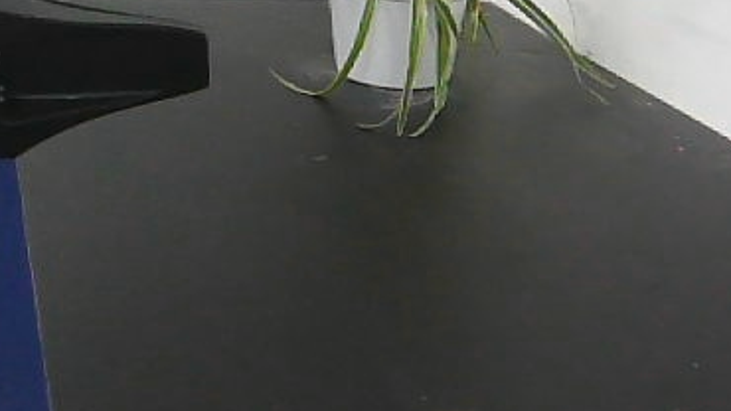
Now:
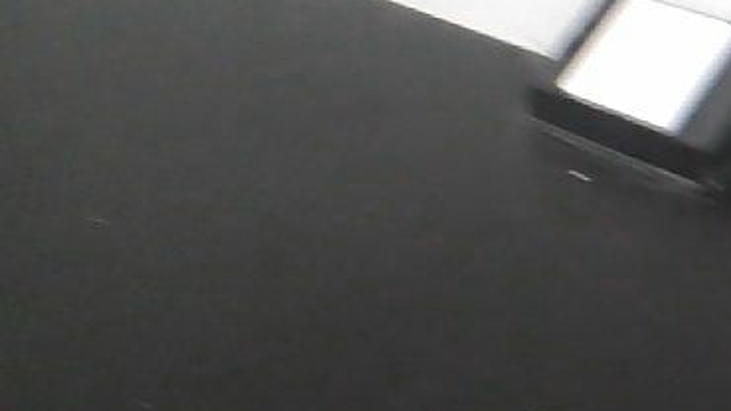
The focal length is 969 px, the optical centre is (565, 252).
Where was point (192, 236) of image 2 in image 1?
out of view
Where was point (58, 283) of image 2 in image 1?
[669, 407]
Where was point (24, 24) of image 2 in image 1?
[600, 183]
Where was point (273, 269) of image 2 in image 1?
out of view
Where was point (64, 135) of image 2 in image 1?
[647, 284]
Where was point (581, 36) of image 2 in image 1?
out of view
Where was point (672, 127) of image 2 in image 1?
out of view
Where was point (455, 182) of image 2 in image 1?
out of view
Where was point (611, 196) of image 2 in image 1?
out of view
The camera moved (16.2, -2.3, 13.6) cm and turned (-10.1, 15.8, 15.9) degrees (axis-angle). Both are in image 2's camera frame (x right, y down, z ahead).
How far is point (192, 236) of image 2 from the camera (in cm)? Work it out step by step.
In image 1: out of view, so can't triangulate
Depth by eye ≈ 53.7 cm
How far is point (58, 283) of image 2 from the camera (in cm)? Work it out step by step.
In image 1: (669, 407)
Lens distortion: small
Without the rotation = (669, 407) rotated by (10.1, -15.8, -15.9) degrees = (418, 239)
Disparity in x = 418 - 58 = 360 px
Pixels from centre = 418 - 565 = -147 px
Depth = (focal length · move right - pixels from centre · move ahead) / disparity = (969 · 16.2 - (-147) · 13.6) / 360 = (15697.8 - (-1999.2)) / 360 = 17697 / 360 = 49.2 cm
